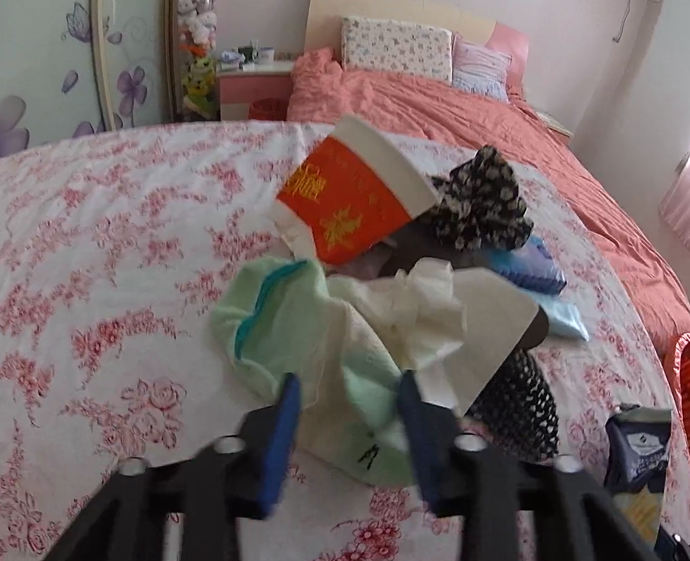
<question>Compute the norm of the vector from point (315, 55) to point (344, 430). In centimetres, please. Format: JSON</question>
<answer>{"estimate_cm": 189.1}</answer>
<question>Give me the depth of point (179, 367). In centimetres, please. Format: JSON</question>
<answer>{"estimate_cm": 14.9}</answer>
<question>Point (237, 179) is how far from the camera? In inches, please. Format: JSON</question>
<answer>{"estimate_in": 10.3}</answer>
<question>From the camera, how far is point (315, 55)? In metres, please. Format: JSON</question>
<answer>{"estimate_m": 1.506}</answer>
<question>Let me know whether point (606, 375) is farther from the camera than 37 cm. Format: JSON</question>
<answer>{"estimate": false}</answer>
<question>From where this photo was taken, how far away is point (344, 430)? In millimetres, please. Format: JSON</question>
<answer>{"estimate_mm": 127}</answer>
